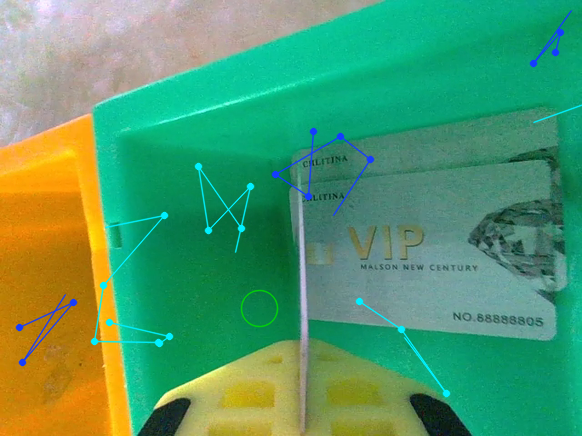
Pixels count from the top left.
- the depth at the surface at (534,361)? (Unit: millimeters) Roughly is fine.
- 111 mm.
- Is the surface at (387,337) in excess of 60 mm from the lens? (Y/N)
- Y.
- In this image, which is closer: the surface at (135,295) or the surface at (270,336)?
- The surface at (135,295).
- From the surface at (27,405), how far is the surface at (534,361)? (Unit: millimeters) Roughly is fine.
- 218 mm.
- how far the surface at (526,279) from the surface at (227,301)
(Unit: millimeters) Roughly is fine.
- 93 mm.
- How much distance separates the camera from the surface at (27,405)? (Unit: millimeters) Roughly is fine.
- 170 mm.
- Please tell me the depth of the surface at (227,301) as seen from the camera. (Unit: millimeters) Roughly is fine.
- 117 mm.
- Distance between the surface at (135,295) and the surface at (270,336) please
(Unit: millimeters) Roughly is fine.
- 60 mm.
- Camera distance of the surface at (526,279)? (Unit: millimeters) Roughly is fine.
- 105 mm.
